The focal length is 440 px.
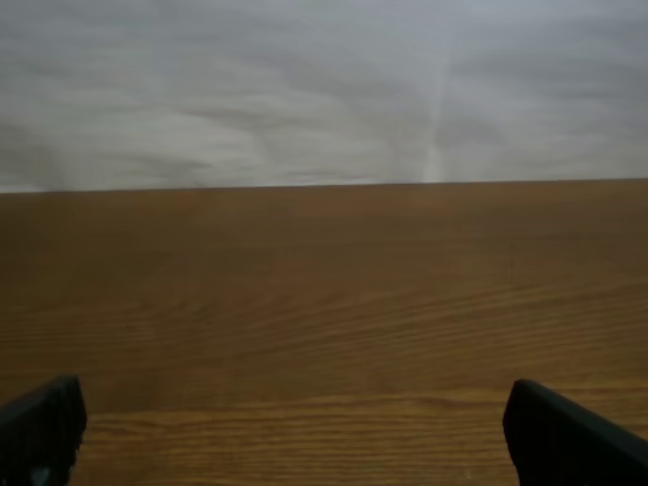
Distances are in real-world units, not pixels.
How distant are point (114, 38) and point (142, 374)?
41.9 centimetres

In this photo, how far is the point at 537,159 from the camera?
2.232 feet

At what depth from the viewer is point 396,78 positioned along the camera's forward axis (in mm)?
590

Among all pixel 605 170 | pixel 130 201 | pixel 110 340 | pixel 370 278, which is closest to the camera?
pixel 110 340

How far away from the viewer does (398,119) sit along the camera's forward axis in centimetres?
61.9

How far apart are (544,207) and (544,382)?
0.344 meters

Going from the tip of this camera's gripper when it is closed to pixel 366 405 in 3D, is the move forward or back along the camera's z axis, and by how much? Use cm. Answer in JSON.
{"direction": "forward", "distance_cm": 21.4}

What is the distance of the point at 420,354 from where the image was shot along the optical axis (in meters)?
0.357

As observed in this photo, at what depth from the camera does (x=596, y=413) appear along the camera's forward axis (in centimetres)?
31.5

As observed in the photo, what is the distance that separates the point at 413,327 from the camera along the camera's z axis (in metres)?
0.386

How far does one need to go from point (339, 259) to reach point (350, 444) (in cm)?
22.4

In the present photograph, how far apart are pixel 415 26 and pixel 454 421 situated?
1.546 ft

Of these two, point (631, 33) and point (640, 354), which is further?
point (631, 33)

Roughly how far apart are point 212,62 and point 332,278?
322mm

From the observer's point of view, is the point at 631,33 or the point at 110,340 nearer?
the point at 110,340

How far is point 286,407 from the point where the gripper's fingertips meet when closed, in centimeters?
22.5

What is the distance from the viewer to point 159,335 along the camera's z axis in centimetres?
36.1

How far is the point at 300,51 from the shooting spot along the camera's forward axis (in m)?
0.556

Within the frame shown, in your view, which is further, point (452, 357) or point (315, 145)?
point (315, 145)

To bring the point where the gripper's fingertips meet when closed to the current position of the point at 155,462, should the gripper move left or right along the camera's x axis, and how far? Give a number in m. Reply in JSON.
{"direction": "left", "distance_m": 0.097}

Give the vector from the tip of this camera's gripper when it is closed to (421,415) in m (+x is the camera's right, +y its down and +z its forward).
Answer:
(0.074, 0.082, 0.210)

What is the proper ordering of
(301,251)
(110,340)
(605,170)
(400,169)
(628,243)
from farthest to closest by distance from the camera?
(605,170) → (400,169) → (628,243) → (301,251) → (110,340)

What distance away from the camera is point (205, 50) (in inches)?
21.21

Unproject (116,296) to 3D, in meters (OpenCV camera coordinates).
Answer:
(-0.199, 0.051, 0.405)

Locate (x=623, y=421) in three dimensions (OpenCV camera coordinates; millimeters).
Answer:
(201, 121, 310)

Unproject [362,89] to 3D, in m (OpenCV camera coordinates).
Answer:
(0.051, -0.205, 0.591)

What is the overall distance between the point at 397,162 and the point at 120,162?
396 millimetres
